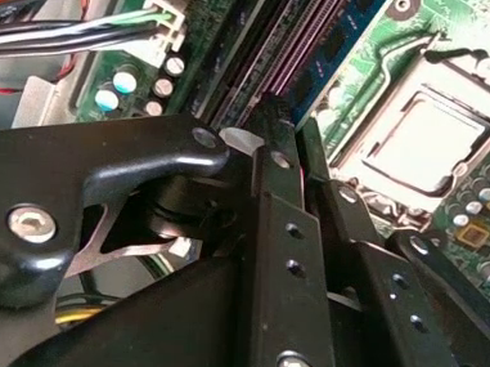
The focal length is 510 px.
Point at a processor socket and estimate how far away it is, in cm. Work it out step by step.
Pixel: (444, 119)
Endpoints: (379, 192), (477, 77)
Size in pixels = √((477 - 379)² + (192 - 77)²) = 151 px
Physical size ≈ 5.5 cm
Distance from the camera = focal length · physical size / size in pixels = 510 · 5.5 / 151 = 18.6 cm
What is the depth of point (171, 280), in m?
0.082
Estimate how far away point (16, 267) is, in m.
0.067
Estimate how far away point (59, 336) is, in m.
0.066
